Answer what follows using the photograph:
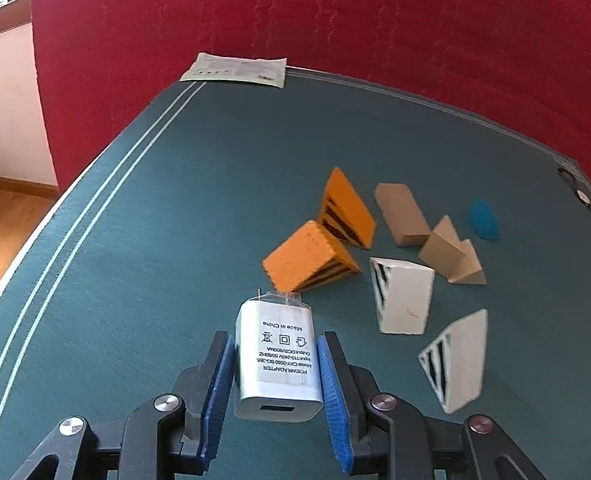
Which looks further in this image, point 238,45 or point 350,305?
point 238,45

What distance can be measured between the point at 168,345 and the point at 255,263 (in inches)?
3.01

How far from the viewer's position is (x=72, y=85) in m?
0.536

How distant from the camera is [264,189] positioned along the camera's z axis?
0.261m

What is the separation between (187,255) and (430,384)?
172 mm

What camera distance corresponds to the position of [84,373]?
140 mm

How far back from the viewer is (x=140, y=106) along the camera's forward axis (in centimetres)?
56.4

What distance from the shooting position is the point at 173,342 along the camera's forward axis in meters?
0.164

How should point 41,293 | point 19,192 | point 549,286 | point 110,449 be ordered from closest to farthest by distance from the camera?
point 110,449
point 41,293
point 549,286
point 19,192

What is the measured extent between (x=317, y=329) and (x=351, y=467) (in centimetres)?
12.0

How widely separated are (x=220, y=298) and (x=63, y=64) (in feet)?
2.282

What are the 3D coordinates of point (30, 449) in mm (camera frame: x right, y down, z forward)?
(-137, 108, 100)

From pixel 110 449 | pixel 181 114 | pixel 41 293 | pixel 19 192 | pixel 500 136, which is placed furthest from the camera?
pixel 19 192

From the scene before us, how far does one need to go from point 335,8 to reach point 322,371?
529mm

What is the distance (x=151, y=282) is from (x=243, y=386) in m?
0.118

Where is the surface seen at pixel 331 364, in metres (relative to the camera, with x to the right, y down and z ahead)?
(0.012, 0.039, 0.097)

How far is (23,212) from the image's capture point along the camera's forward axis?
111.5cm

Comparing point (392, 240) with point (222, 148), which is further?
point (222, 148)

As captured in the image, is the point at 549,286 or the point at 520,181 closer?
the point at 549,286

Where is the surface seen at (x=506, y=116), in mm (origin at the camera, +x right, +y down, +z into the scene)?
(399, -236, 492)

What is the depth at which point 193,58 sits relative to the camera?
1.635 ft

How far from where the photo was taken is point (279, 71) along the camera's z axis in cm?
44.5

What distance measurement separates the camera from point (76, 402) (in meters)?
0.128
